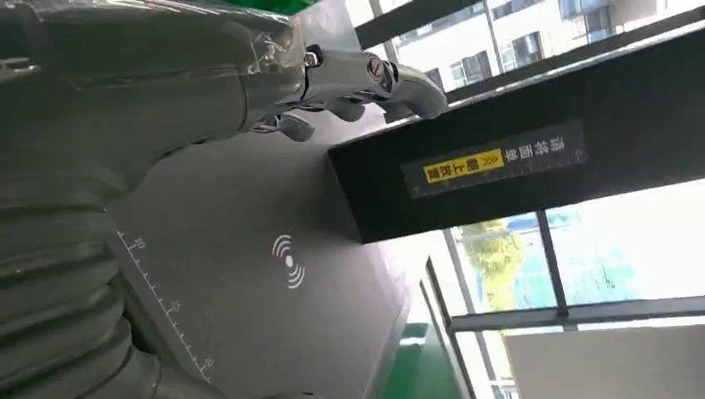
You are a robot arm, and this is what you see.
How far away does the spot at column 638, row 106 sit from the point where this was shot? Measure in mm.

279

